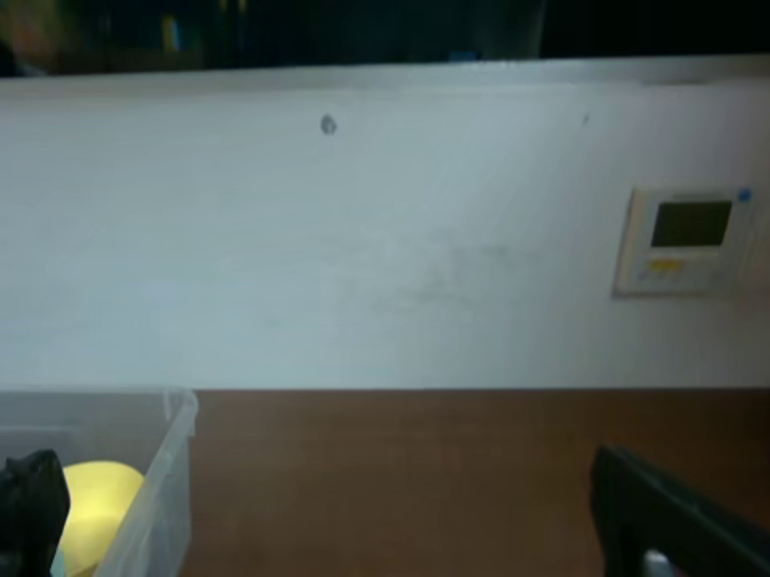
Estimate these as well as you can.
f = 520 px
Query: To line the hand up with the yellow bowl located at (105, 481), how far left or right, and how far up or down?
(1) 7 inches right; 10 inches down
(2) 7 inches right; 10 inches up
(3) 7 inches left; 10 inches down
(4) 7 inches left; 10 inches up
Result: 3
Query: Would the gripper still be short of the yellow bowl after advancing 14 inches in the direction it points?
(1) Yes
(2) No
Result: 2
